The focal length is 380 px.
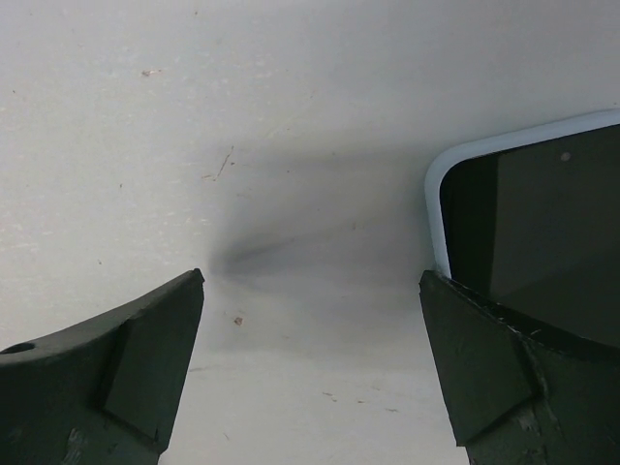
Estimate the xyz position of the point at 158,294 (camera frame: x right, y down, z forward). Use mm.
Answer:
(-47, 18, 115)

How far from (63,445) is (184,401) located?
12.9 cm

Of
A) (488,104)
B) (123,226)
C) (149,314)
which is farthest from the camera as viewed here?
(123,226)

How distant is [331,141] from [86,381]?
104 mm

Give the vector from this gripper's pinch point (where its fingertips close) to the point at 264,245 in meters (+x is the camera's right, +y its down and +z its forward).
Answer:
(-0.019, -0.013, 0.006)

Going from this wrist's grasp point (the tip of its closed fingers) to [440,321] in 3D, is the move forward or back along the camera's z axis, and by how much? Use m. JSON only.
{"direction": "back", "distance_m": 0.023}

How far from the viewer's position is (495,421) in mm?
88

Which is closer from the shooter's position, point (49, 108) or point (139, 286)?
point (49, 108)

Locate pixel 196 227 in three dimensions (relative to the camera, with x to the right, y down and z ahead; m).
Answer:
(-0.048, -0.003, 0.154)

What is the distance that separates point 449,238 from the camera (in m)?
0.15

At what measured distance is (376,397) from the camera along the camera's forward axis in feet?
0.59

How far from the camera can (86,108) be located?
0.14 metres

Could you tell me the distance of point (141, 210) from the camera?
15.3 centimetres

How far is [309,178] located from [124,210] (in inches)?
3.03

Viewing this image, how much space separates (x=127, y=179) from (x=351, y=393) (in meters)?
0.14

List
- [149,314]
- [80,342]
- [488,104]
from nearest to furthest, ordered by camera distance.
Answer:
1. [80,342]
2. [149,314]
3. [488,104]

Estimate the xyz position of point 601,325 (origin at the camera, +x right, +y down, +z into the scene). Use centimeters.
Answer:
(11.8, 3.7, 15.4)

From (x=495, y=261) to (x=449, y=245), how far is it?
1.9 cm

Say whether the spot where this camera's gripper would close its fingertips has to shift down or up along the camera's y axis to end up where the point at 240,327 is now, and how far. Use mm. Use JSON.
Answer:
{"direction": "down", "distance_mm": 25}

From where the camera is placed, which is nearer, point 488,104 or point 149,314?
point 149,314

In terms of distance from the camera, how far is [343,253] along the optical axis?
6.08 inches

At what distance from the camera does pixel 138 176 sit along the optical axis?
0.485ft

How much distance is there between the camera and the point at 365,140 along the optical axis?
0.14 metres

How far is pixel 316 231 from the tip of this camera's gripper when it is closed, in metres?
0.02

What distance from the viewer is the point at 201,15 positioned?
0.13 metres

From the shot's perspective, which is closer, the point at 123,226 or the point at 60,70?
the point at 60,70

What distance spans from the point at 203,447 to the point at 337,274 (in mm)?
127
